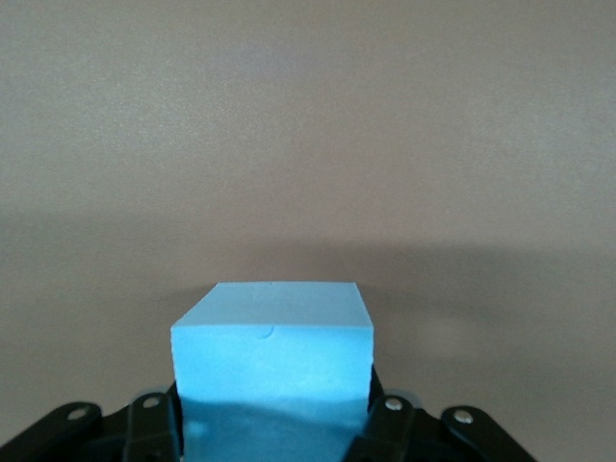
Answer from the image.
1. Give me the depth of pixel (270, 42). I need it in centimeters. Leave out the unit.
15.4
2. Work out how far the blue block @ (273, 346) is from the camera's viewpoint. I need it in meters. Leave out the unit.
0.111
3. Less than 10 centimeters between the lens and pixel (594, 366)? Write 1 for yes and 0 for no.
0
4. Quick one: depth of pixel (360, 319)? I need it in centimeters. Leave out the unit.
11.8
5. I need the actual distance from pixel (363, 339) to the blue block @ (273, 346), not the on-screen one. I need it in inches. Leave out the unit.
1.1
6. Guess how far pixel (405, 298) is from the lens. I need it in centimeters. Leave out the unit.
16.6
